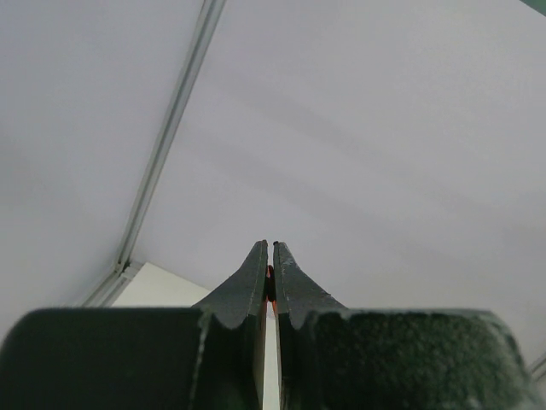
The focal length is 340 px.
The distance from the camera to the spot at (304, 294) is 0.09 m.
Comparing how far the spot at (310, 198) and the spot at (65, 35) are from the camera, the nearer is the spot at (65, 35).
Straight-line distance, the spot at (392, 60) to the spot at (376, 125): 0.13 m.
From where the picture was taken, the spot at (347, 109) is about 0.72 m away.
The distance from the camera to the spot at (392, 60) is 0.67 m.
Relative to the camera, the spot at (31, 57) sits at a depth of 0.31 m.
